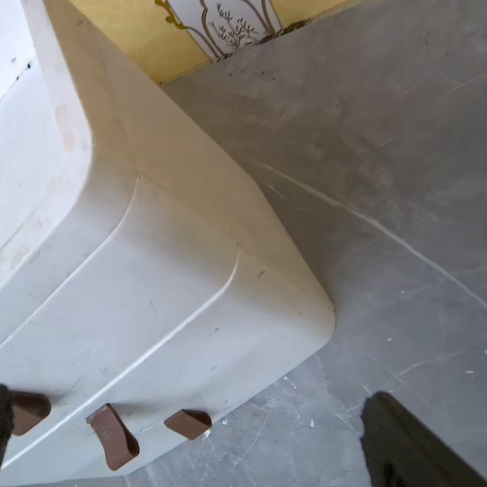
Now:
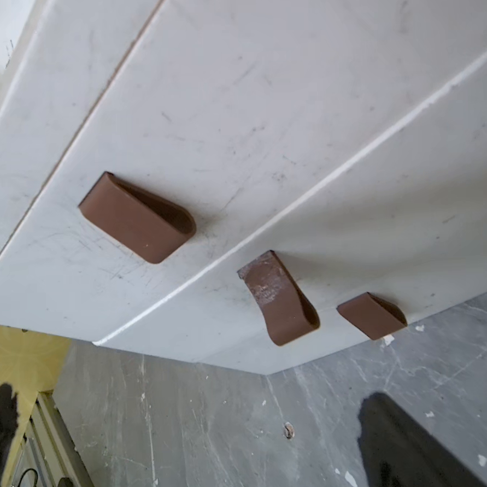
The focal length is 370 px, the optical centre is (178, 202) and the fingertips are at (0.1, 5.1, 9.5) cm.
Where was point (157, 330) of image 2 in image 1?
[28, 466]
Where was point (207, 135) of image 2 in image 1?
[55, 361]
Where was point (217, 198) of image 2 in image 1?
[66, 384]
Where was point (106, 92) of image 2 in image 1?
out of view
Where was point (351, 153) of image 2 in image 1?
[143, 353]
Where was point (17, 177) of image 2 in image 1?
out of view
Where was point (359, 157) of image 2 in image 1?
[149, 353]
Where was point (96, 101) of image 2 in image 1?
out of view
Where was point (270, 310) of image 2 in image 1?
[107, 445]
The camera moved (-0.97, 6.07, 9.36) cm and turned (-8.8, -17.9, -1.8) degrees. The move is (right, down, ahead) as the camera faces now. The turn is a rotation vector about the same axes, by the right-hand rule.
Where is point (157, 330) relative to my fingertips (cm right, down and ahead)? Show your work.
Same point in image 1: (28, 466)
Lens distortion: small, but non-square pixels can throw off triangulation
Depth: about 20.3 cm
Right of the camera: about -1.1 cm
Down from the camera: about 6.6 cm
Offset = (right, down, depth) - fingertips = (-1.1, 6.6, 20.3) - (0.1, 5.1, 9.5) = (-1.2, 1.5, 10.8) cm
Would closing now pinch that exact spot? no
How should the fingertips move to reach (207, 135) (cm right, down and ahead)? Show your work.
Same point in image 1: (55, 361)
Lens distortion: small, but non-square pixels can throw off triangulation
Depth: about 10.6 cm
Right of the camera = (x - centre x) * depth / focal length = (207 - 178) * 10.6 / 370 = 0.8 cm
Down from the camera = (y - centre y) * depth / focal length = (135 - 202) * 10.6 / 370 = -1.9 cm
Offset = (right, down, depth) - fingertips = (0.8, -1.9, 10.6) - (0.1, 5.1, 9.5) = (0.7, -7.0, 1.1) cm
Would closing now pinch that exact spot? no
